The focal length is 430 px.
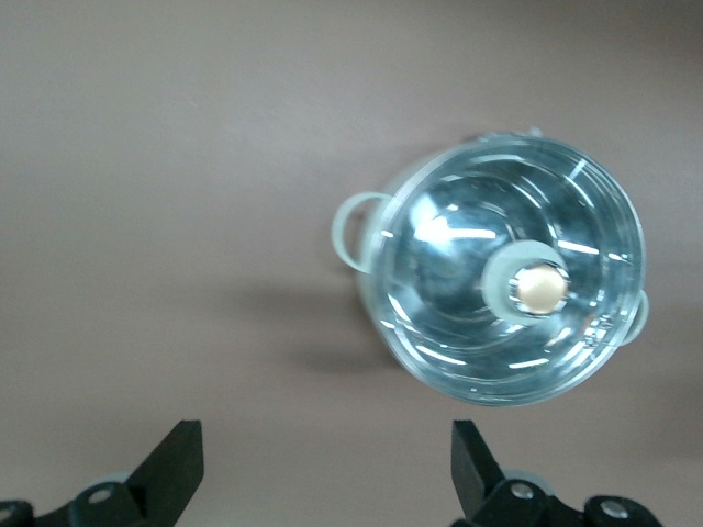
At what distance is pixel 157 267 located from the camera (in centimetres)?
47.7

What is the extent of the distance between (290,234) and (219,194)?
9.0 cm

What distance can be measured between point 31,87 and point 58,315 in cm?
24.5

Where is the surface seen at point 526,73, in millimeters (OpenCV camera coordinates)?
(197, -225, 486)

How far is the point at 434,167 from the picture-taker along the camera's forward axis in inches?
14.12

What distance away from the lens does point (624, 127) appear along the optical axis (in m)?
0.504

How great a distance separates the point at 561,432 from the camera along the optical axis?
0.547 meters

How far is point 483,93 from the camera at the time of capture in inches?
19.07

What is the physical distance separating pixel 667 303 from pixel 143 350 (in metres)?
0.646

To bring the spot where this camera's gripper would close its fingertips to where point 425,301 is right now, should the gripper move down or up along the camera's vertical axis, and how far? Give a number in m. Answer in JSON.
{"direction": "up", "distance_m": 0.027}

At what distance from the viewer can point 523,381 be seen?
42.3cm

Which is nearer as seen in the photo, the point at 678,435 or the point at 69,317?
the point at 69,317

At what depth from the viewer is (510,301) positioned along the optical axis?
0.323 meters

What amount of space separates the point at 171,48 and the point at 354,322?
0.360m

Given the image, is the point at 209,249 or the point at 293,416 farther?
the point at 293,416

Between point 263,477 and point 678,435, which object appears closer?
point 263,477

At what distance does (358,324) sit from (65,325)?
332 millimetres

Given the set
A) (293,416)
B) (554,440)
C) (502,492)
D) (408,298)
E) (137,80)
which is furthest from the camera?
(554,440)

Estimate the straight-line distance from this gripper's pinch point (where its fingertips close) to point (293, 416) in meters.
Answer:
0.373

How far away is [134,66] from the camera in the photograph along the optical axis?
449mm

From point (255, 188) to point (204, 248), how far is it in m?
0.089

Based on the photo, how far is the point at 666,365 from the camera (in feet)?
1.799

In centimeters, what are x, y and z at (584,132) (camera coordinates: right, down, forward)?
(27.2, -16.1, 50.0)

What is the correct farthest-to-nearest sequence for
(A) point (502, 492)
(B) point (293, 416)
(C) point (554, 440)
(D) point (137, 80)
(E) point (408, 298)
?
(C) point (554, 440)
(B) point (293, 416)
(D) point (137, 80)
(E) point (408, 298)
(A) point (502, 492)

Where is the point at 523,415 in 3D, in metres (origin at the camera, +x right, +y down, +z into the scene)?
(0.215, 0.188, 0.540)

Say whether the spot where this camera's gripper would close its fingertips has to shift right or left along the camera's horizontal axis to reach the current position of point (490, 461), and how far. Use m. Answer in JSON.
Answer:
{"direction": "right", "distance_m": 0.049}

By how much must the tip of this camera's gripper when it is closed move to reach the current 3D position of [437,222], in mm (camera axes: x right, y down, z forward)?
(98, -111, 289)
